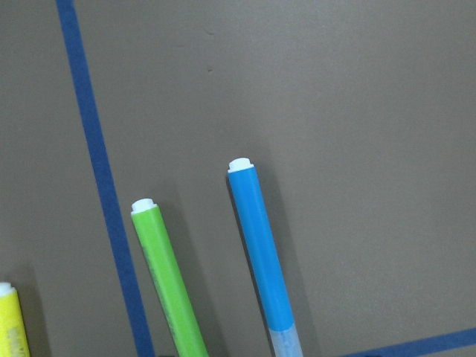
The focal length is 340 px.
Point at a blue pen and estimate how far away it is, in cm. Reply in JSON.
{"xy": [242, 172], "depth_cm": 19.0}
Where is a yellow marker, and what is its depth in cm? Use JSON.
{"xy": [12, 327], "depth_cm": 19.8}
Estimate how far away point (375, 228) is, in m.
0.206
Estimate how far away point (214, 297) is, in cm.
20.7
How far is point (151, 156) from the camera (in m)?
0.204
